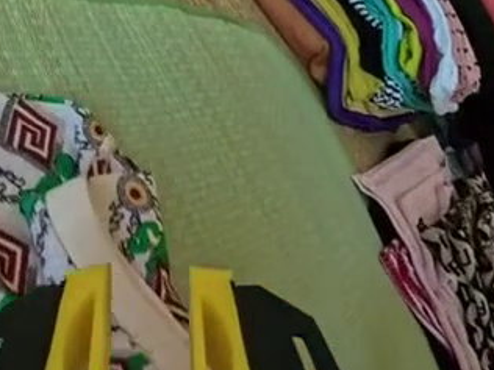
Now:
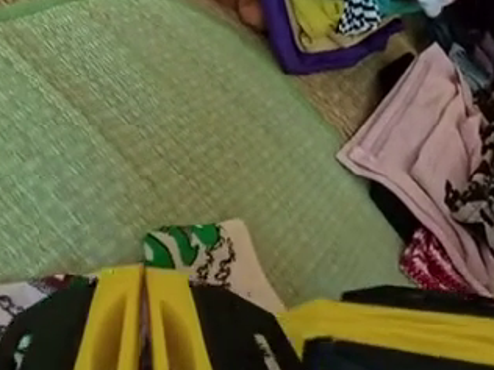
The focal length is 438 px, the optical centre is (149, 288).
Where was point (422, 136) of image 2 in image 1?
[410, 186]
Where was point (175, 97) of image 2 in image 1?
[264, 96]
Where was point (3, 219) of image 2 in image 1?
[172, 105]
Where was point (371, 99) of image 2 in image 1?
[380, 155]
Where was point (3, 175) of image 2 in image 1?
[174, 84]
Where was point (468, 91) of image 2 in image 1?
[449, 175]
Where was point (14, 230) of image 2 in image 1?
[177, 114]
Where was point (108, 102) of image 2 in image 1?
[229, 79]
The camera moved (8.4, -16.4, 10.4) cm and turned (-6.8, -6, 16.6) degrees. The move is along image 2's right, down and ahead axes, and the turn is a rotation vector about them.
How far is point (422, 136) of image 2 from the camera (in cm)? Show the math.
Same point in image 1: (410, 186)
Lens distortion: too large to triangulate
Depth by eye ≈ 44.8 cm
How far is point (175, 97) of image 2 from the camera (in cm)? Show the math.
Same point in image 1: (264, 96)
Lens distortion: too large to triangulate
Depth by eye ≈ 32.9 cm
